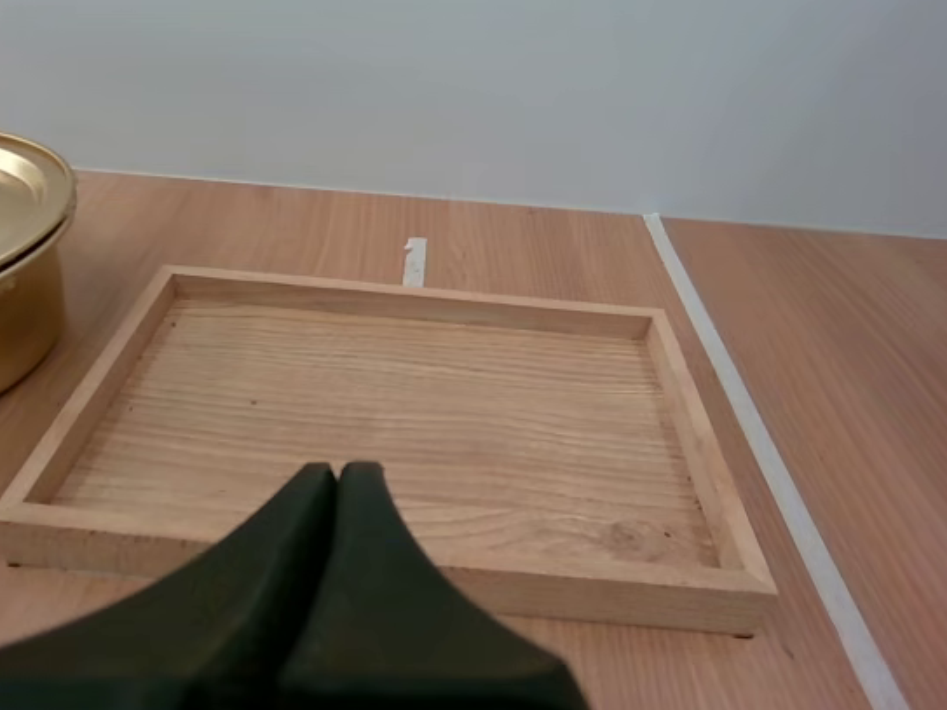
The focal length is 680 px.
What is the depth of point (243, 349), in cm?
32.1
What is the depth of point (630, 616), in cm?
22.7
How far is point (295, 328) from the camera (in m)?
0.336
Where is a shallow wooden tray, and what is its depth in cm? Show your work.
Position in the image: (539, 431)
Opposite edges: (61, 414), (729, 474)
Apparent size = √((729 − 61)² + (474 − 414)²) = 671 px
Actual size ≈ 25.9 cm
Depth = focal length × actual size / apparent size = 680 × 25.9 / 671 = 26.2 cm
